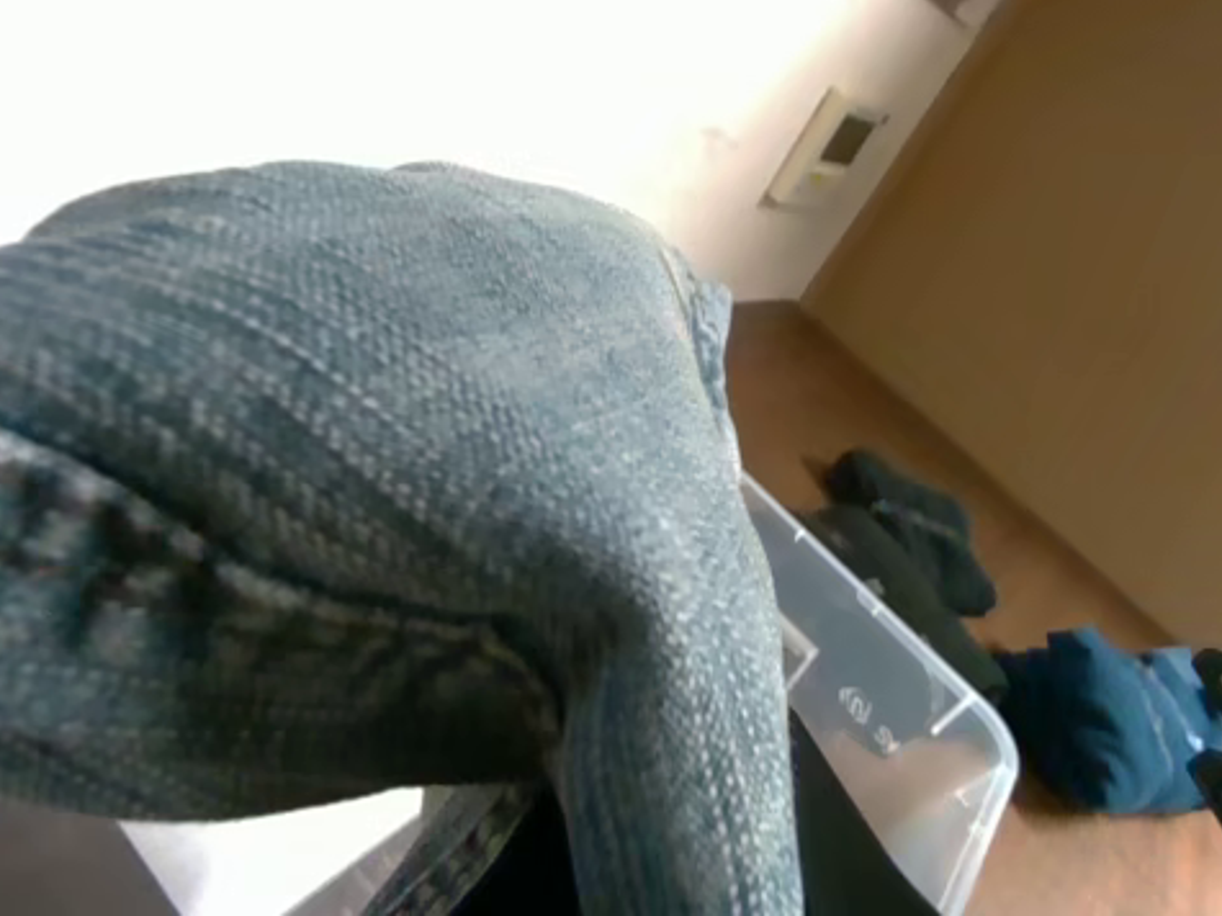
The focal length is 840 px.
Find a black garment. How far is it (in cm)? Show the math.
Pixel: (917, 513)
Edges: (845, 453), (995, 593)
Span in the image = √((995 − 845)² + (593 − 453)²) = 205 px
Physical span ≈ 17.4 cm
Distance = focal length × physical span / span in the image = 840 × 17.4 / 205 = 71.3 cm
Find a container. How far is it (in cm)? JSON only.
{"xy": [917, 747], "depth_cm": 38.4}
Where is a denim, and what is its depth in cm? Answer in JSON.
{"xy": [317, 546], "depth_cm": 6.4}
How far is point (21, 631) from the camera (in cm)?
6.2
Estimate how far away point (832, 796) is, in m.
0.071
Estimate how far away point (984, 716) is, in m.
0.369
